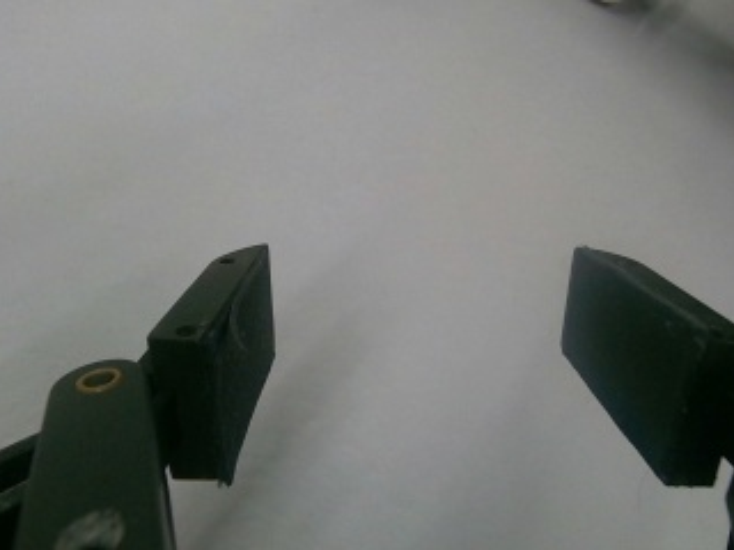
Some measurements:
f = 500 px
Input: Depth reading at the surface at (611,319)?
Output: 91 mm
Input: Tell me the distance from the viewpoint to the surface at (235,74).
Output: 201 mm
Input: Farther one, the surface at (379,152) or the surface at (572,452)?
Output: the surface at (379,152)
Input: What is the depth separation between the surface at (682,441) and the surface at (115,257), the farther of the two?
Output: 77 mm
Input: I'd like the distance from the camera to the surface at (700,516).
Output: 166 mm
